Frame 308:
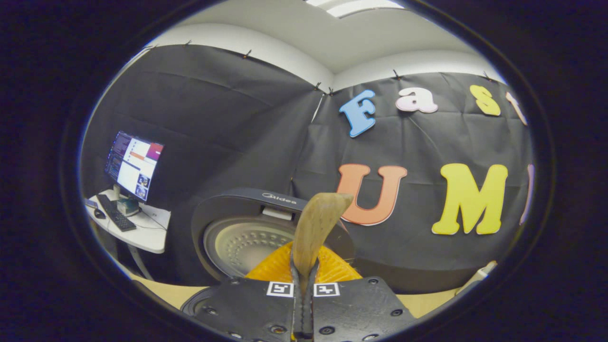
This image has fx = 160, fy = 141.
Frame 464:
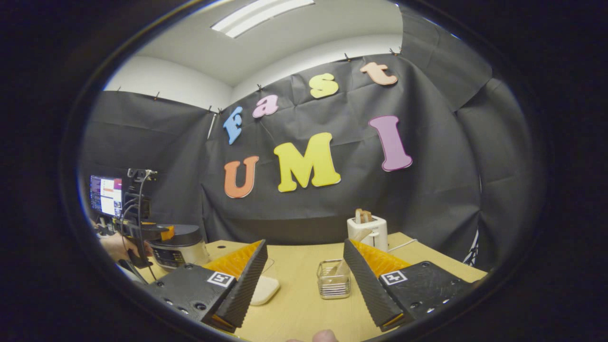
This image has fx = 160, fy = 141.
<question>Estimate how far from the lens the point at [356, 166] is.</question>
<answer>roughly 704mm</answer>
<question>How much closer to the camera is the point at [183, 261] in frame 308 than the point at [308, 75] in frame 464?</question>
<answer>292mm</answer>
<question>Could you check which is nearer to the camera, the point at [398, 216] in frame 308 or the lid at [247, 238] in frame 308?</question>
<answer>the lid at [247, 238] in frame 308</answer>
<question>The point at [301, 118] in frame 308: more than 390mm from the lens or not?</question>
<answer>yes</answer>
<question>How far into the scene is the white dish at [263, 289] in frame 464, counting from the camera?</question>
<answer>roughly 308mm</answer>
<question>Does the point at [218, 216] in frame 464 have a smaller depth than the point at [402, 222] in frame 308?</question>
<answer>no</answer>
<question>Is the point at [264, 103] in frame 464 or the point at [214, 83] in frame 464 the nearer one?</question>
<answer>the point at [264, 103] in frame 464</answer>
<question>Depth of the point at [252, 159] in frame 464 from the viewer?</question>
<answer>roughly 993mm</answer>
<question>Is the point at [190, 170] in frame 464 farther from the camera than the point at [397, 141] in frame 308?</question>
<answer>yes</answer>
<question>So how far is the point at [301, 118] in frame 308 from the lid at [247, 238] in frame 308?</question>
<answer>roughly 939mm</answer>
